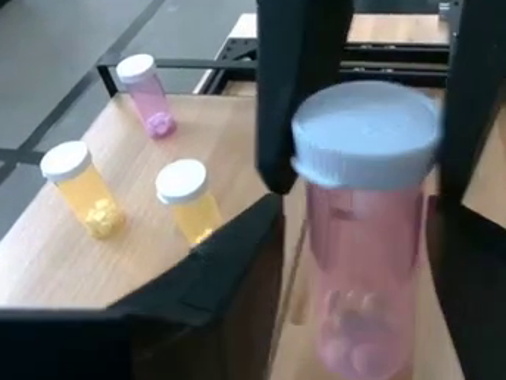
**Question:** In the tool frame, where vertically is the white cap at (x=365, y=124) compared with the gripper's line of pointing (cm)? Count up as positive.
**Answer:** +2.4

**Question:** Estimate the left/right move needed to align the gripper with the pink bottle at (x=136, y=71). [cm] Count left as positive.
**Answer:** +14.0

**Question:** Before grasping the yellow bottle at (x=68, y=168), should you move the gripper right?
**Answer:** no

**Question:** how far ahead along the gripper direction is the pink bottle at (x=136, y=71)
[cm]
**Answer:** 22.9

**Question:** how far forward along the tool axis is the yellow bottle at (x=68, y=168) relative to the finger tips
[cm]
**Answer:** 14.5

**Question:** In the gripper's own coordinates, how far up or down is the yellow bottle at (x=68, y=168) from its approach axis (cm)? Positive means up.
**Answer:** -5.3

